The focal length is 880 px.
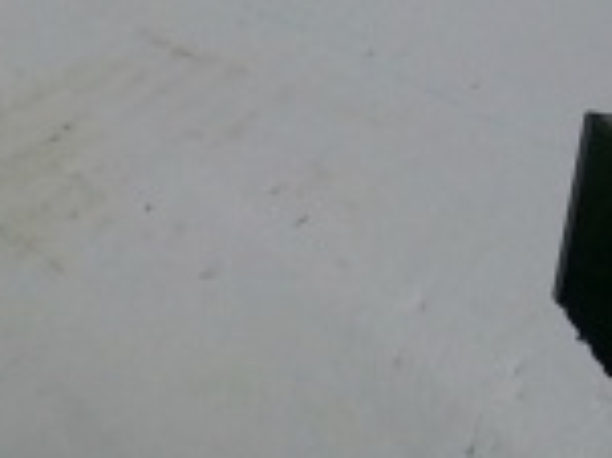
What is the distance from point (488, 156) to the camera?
276 mm

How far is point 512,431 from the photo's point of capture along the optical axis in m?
0.208

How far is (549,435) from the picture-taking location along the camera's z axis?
207mm

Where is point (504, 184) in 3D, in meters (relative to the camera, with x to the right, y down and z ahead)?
(0.057, -0.013, 0.267)

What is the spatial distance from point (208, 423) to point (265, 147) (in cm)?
10.1

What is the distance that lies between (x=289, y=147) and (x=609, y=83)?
11.0cm

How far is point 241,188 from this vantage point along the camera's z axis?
0.859 feet

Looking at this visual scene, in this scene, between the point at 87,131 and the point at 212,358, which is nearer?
the point at 212,358

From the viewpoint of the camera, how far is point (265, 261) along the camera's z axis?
0.241 metres

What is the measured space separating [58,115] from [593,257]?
8.40 inches

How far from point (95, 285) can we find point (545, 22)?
194 mm

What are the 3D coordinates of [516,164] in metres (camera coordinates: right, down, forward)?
(0.062, -0.019, 0.274)

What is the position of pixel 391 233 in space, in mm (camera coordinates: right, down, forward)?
(23, 1, 251)

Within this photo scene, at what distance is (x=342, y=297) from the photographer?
0.233 m

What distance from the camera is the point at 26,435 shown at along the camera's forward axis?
19.9cm

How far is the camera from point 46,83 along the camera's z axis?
0.973 ft

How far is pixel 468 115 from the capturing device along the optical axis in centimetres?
29.1

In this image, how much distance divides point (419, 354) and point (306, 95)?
0.357 ft

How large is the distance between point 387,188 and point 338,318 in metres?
0.052
